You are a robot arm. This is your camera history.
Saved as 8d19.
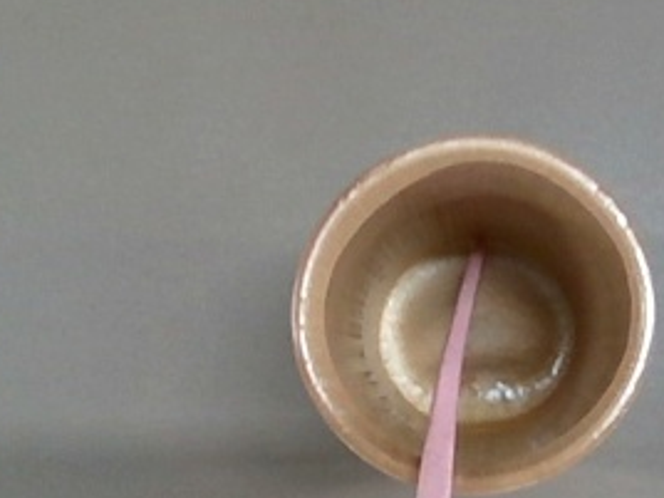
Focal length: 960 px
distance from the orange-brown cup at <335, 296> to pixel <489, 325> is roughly 0.10 meters
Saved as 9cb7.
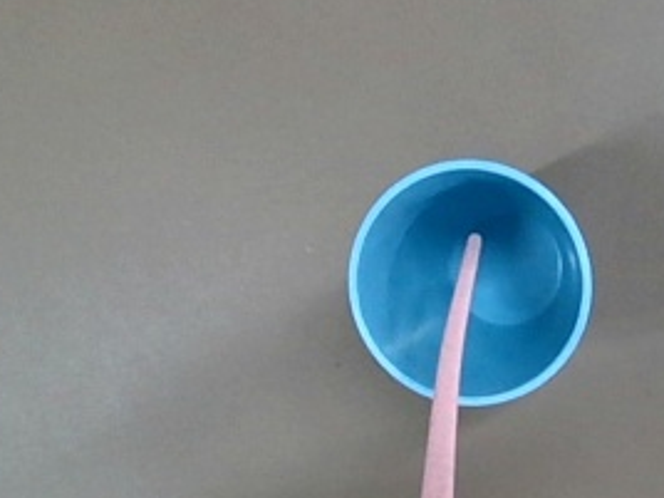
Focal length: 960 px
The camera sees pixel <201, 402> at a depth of 0.45 meters.
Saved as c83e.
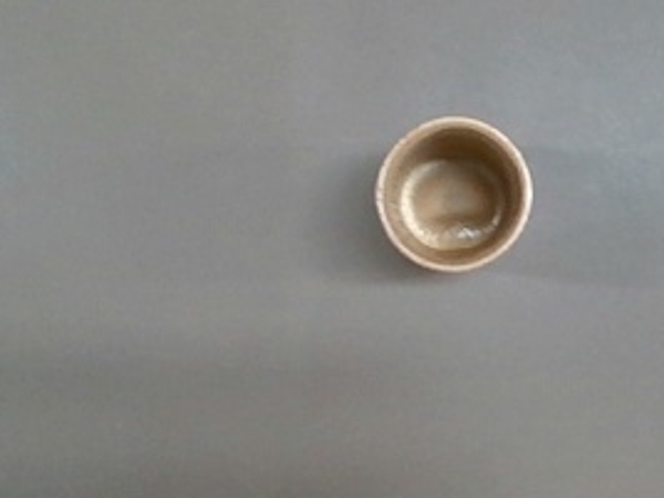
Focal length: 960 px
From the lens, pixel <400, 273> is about 0.64 meters away.
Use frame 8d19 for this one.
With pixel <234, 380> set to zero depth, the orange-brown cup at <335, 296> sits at -0.11 meters.
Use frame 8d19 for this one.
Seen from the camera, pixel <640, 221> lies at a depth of 0.33 meters.
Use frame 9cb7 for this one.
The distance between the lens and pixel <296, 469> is 0.44 meters.
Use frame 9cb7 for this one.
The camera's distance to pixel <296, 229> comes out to 0.44 meters.
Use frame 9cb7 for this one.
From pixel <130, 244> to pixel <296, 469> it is 0.13 meters.
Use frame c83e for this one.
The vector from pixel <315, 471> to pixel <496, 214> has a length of 0.21 meters.
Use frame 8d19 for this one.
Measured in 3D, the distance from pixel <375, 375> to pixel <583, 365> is 0.07 meters.
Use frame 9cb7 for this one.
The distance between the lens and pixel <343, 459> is 0.43 meters.
